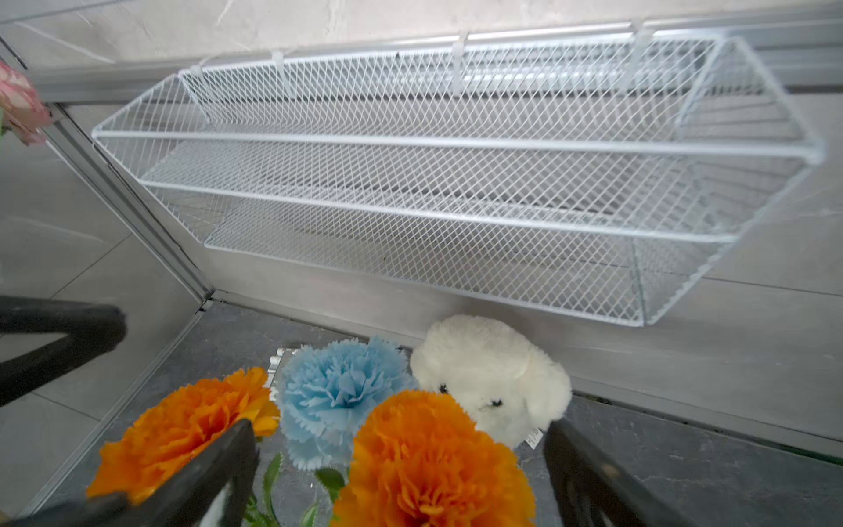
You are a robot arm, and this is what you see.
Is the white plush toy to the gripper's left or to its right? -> right
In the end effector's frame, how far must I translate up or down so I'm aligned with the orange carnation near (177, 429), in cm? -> down 2.7cm
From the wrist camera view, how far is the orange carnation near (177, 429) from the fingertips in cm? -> 10.4cm
